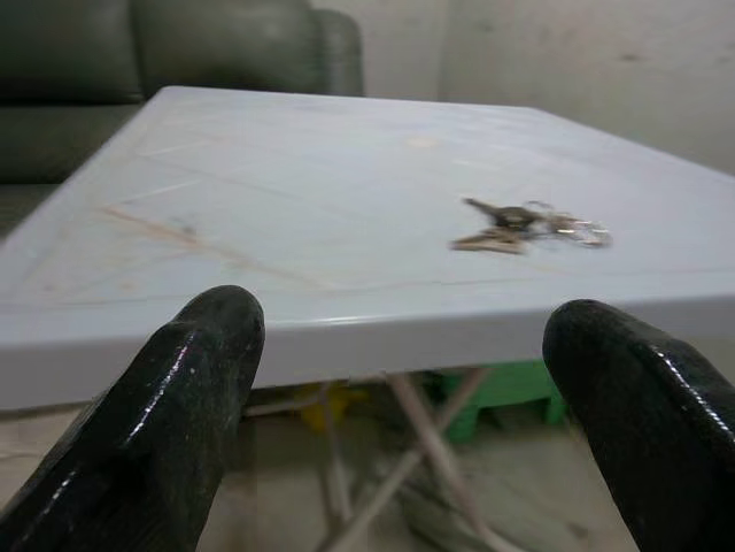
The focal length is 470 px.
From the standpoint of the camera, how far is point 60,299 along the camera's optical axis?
0.828 ft

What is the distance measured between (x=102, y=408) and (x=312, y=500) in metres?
0.994

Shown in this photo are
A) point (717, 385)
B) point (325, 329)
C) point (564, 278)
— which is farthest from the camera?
point (564, 278)

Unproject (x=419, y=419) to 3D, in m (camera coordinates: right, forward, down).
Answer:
(0.060, 0.600, 0.190)

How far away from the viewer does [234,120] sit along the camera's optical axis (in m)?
0.713

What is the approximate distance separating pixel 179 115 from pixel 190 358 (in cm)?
74.1

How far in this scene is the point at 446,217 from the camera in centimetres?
40.5

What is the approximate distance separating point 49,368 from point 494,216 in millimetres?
338

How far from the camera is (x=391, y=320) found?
26.4 centimetres

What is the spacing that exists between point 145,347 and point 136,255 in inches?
10.34

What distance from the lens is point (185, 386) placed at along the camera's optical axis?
0.066m

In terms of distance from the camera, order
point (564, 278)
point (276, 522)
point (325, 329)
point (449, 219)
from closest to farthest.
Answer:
point (325, 329), point (564, 278), point (449, 219), point (276, 522)

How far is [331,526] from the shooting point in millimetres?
897

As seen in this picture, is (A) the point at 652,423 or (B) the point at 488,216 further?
(B) the point at 488,216

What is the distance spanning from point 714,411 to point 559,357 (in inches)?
1.41

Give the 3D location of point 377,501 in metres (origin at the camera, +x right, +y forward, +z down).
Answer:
(0.006, 0.713, 0.354)

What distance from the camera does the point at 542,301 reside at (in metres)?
0.291

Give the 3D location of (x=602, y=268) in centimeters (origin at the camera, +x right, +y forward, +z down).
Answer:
(16.6, 34.0, -0.2)

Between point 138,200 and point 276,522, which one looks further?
point 276,522

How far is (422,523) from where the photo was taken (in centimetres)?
91.4

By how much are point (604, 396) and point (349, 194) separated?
37.7 centimetres

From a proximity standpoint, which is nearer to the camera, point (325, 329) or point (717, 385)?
point (717, 385)

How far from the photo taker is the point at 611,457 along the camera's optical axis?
7.9 cm
